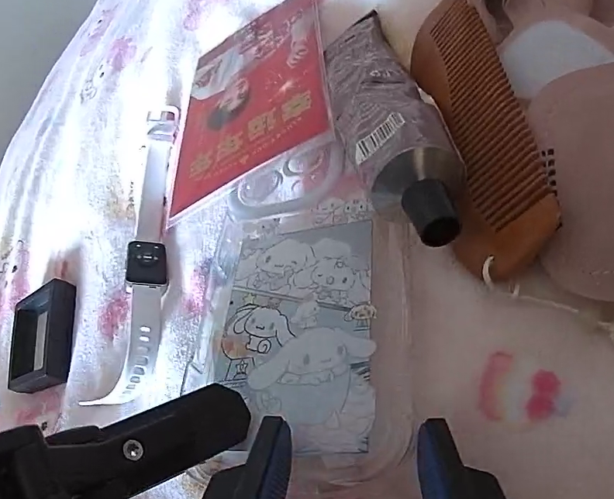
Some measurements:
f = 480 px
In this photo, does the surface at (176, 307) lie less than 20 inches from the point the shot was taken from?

Yes.

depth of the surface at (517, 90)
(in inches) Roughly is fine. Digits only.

5

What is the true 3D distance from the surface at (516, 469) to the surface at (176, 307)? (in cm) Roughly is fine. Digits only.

17

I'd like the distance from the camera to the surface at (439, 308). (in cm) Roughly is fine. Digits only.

14

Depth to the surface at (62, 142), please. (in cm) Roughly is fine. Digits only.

41

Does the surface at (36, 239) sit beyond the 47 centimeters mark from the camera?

No.

